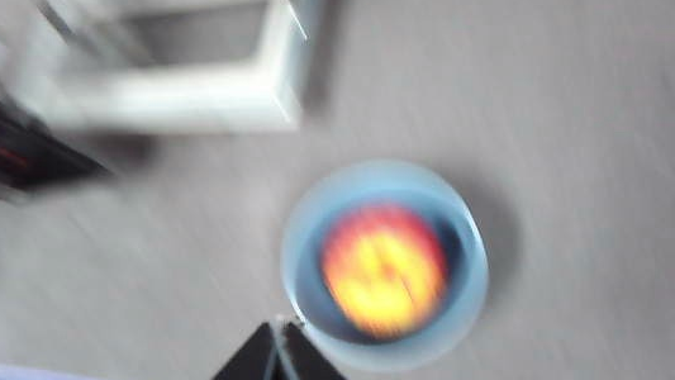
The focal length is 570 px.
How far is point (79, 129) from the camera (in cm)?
56.3
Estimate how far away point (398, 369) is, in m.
0.38
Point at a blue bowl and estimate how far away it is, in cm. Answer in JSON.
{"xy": [412, 186], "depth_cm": 36.1}
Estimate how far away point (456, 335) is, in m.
0.37
